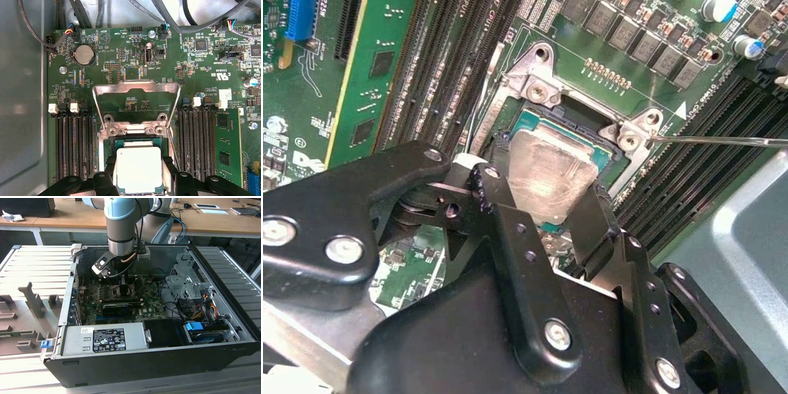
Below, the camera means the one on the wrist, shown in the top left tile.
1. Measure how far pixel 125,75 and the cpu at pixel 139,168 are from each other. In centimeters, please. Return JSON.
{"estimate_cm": 9.3}
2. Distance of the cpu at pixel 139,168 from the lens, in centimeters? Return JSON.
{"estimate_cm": 15.5}
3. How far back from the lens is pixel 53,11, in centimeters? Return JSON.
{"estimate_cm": 18.3}
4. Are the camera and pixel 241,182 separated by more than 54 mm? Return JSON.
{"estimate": true}
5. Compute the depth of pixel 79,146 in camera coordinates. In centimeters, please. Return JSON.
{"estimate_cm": 16.3}
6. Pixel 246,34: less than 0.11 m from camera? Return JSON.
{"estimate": false}
